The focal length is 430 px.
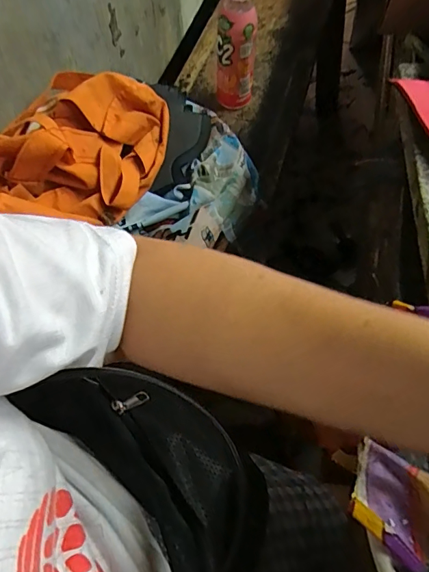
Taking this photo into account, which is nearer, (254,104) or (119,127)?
(119,127)

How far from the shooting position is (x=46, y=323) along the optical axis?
20.0 centimetres

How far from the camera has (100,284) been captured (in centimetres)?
22.5

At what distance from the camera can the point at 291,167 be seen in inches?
48.89

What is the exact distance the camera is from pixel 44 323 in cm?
19.9

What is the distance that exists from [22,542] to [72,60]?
2.228 ft

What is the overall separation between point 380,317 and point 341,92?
141.7 cm

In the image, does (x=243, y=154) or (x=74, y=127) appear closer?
(x=74, y=127)

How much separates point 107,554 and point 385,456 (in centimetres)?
17.1

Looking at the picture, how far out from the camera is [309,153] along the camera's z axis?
1.344 m

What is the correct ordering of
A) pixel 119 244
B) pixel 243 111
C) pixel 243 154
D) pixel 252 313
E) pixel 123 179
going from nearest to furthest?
pixel 252 313 → pixel 119 244 → pixel 123 179 → pixel 243 154 → pixel 243 111

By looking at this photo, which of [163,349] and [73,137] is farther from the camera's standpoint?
[73,137]

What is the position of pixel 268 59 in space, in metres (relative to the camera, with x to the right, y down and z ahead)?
(0.104, -0.434, 0.812)

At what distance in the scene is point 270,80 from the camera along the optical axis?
2.591 feet

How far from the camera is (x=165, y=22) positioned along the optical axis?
918 millimetres

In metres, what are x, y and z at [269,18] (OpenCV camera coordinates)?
(0.111, -0.546, 0.858)

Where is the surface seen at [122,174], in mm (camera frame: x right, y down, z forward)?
(-99, -120, 454)

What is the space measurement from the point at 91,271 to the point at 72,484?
0.141 m

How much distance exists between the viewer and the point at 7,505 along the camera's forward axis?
195mm

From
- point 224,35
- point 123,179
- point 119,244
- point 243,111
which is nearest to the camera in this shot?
point 119,244

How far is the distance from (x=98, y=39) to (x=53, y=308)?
669mm

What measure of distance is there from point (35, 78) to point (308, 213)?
34.15 inches

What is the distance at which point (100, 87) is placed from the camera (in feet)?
1.548
